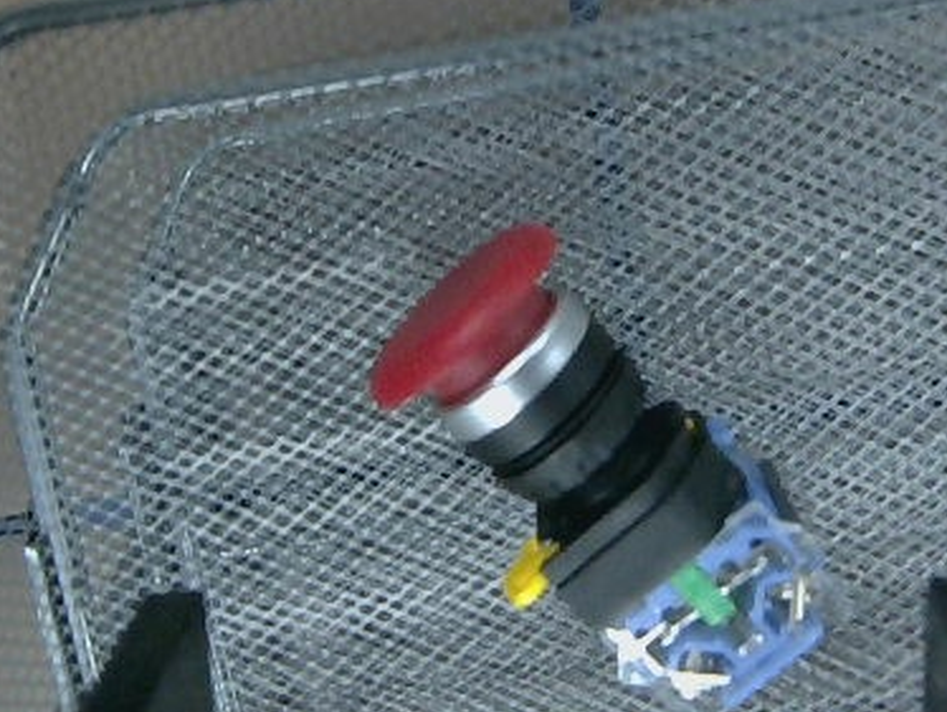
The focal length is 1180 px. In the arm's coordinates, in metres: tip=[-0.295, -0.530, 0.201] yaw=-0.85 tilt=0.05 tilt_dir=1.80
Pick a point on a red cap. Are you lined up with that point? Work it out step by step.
Red cap: at (477, 320)
Going straight down, the gripper lands at: (550, 456)
Error right in the image ≈ -0.013 m
Error up in the image ≈ 0.027 m
Image right, in the arm's axes = (cos(yaw), sin(yaw)) = (cos(-0.85), sin(-0.85)) = (0.660, -0.751)
Image up, in the arm's axes = (-sin(yaw), cos(yaw)) = (0.751, 0.660)
Move = error right × image right + error up × image up = -0.013 × (0.660, -0.751) + 0.027 × (0.751, 0.660) = (0.012, 0.028) m
Goal = tip + move = (-0.295, -0.530) + (0.012, 0.028) = (-0.283, -0.502) m
Distance to move = √(0.012² + 0.028²) = 0.030 m
Lined up (within 0.02 m)? 0.030 ≥ 0.02, so no
